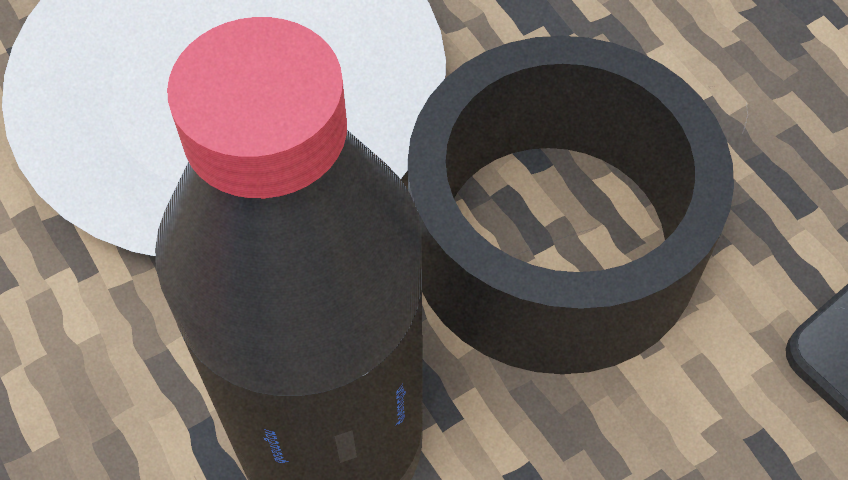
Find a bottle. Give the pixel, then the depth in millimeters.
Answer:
(292,261), 208 millimeters

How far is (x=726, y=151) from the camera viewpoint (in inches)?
13.37

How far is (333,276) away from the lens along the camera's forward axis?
21.3 cm

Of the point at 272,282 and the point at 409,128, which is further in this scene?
the point at 409,128

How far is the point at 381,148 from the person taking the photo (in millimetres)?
383

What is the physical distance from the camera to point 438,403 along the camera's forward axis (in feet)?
1.149

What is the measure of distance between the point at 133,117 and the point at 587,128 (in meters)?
0.163

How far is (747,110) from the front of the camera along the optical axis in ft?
1.334

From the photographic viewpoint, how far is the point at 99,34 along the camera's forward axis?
0.413 metres

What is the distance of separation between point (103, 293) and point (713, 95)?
0.753 feet

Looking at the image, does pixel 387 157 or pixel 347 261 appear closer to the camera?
pixel 347 261

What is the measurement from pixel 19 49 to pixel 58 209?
0.072 metres

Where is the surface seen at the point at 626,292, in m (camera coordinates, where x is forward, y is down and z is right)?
(0.316, 0.015, 0.058)

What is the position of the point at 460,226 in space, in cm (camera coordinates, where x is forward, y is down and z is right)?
(32.6, -0.4, 1.1)

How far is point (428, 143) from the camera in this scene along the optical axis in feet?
1.119

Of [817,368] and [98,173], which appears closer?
[817,368]

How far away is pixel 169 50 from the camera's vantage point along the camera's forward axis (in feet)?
1.363

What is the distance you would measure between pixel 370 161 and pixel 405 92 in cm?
17.8
